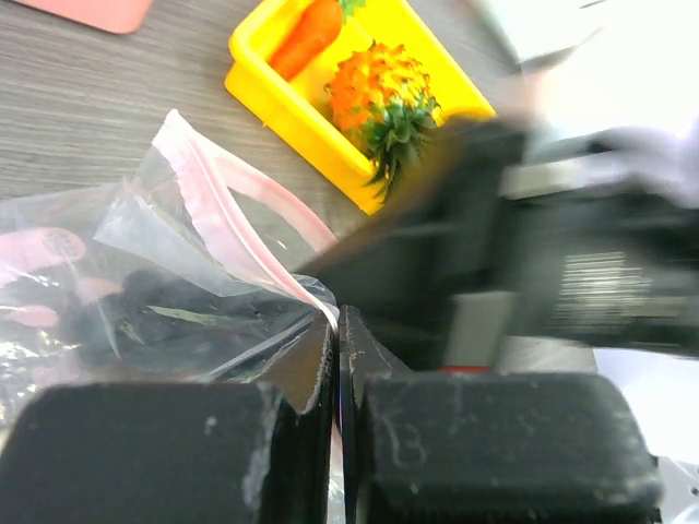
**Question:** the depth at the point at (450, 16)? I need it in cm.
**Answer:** Somewhere near 68.1 cm.

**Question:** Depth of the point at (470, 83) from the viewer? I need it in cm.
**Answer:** Around 53.7 cm.

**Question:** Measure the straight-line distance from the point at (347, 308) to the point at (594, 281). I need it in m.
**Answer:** They're about 0.080 m apart.

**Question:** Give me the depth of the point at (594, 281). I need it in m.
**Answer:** Somewhere near 0.131 m.

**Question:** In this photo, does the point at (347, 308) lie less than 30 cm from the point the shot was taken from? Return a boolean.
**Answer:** true

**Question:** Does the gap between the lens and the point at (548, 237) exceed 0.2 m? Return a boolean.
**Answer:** false

